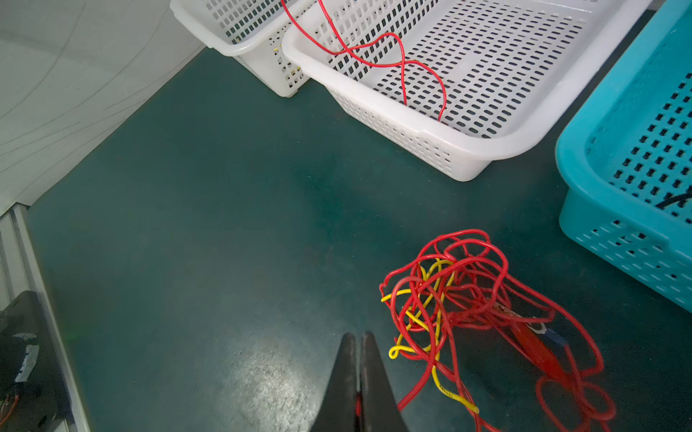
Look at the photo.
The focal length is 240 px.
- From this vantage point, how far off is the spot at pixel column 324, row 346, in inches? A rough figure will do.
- ~9 in
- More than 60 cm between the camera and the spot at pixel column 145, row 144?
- no
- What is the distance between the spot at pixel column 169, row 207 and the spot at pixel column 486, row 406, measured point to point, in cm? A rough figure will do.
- ~43 cm
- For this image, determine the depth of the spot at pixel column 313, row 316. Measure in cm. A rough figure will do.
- ~24 cm
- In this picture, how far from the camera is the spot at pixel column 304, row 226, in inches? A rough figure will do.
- ~11 in
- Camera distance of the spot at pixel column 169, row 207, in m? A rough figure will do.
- ~0.35 m
